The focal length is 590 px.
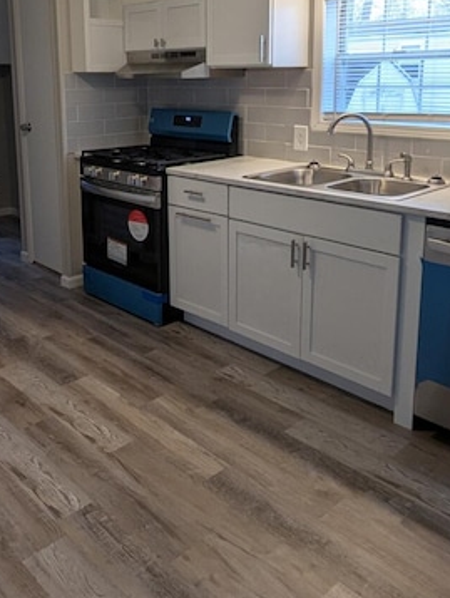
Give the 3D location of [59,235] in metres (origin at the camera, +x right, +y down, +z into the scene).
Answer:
(-1.15, -0.47, 4.00)

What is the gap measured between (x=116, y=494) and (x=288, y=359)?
1124 mm

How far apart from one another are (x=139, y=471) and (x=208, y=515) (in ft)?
1.06

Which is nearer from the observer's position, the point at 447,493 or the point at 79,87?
the point at 447,493

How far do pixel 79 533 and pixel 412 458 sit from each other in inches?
47.6

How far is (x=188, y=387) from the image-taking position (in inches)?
110

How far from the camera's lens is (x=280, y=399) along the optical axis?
2706 mm

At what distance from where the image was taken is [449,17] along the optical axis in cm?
251

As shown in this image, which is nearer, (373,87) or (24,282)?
(373,87)

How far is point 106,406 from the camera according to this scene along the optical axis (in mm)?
2635

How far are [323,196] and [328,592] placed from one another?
54.1 inches

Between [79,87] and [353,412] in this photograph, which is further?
[79,87]

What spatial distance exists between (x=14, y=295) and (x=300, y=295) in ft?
6.68

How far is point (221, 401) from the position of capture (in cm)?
269

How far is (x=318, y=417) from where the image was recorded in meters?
2.58

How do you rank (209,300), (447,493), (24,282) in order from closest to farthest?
(447,493) < (209,300) < (24,282)

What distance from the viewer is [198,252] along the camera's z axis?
3.11m

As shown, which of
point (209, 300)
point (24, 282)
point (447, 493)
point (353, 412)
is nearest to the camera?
point (447, 493)

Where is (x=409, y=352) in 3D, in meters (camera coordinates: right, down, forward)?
(0.71, 0.18, 2.40)

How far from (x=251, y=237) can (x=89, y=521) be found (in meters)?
1.39

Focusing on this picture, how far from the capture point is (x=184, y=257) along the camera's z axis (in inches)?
126

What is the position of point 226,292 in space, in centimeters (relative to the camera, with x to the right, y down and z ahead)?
(0, -6, 303)

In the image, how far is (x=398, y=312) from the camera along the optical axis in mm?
2379
